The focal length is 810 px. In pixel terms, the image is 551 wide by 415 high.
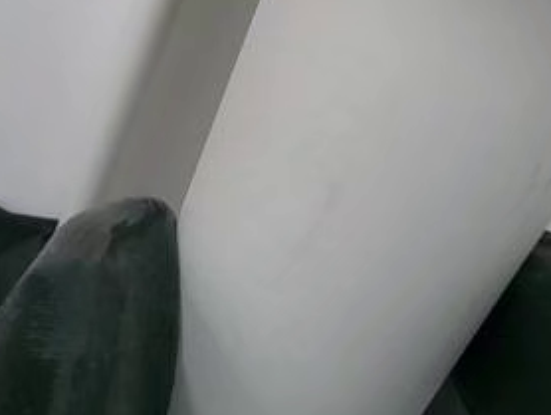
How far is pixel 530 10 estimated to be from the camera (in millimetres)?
62

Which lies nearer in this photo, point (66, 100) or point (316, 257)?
point (316, 257)

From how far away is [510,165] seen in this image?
0.227 feet

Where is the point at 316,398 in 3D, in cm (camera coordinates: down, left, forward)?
(1.9, -0.4, 8.1)

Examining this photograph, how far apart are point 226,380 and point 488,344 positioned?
0.026m

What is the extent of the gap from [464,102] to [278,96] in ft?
0.056

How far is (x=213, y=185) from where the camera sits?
8.3cm

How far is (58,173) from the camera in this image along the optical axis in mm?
623

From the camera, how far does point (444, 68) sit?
0.065 m

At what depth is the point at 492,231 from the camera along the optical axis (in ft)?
0.237

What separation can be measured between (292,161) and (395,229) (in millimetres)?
11

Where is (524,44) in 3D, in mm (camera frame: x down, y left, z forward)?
(-13, -19, 64)

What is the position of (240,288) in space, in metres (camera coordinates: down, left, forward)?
(0.008, 0.003, 0.079)

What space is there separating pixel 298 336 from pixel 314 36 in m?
0.028

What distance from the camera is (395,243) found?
7.2cm

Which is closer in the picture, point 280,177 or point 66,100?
point 280,177

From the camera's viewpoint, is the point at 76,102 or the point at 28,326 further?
the point at 76,102

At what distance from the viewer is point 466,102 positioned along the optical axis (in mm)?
66

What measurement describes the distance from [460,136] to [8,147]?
57.5cm

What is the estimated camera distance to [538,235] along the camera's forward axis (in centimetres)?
7.7
